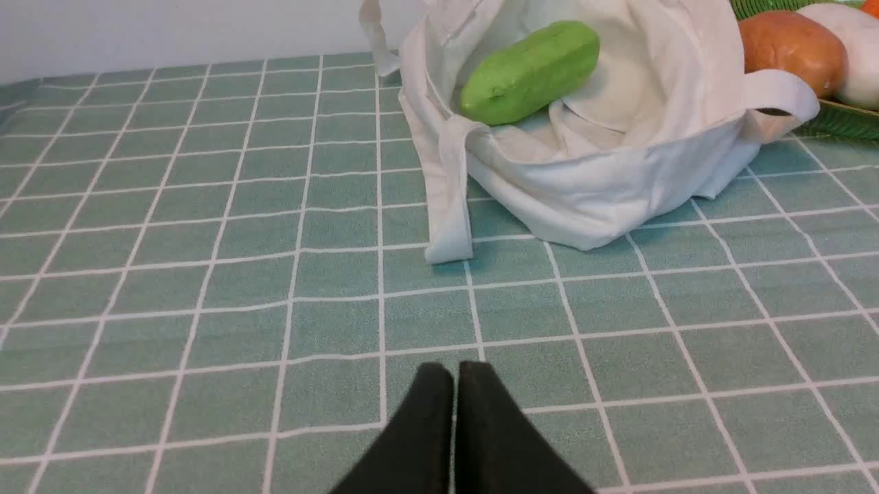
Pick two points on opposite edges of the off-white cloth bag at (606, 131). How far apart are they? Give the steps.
Real size ~ 24.4 cm
Endpoints: (412, 131), (788, 131)
Size in pixels = 788 - 412 = 376 px
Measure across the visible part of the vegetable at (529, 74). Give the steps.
Real size ~ 4.8 cm
Endpoints: (514, 44), (546, 105)
Size in pixels = sqrt((546 - 514)**2 + (105 - 44)**2) = 69 px
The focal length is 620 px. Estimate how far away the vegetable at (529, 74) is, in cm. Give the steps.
Depth = focal length * real size / size in pixels = 620 * 4.8 / 69 = 43.1 cm
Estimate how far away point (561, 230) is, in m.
0.340
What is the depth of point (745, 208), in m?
0.376
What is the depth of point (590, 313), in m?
0.316
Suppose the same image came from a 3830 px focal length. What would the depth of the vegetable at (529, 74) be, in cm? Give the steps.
Depth = focal length * real size / size in pixels = 3830 * 4.8 / 69 = 266.4 cm
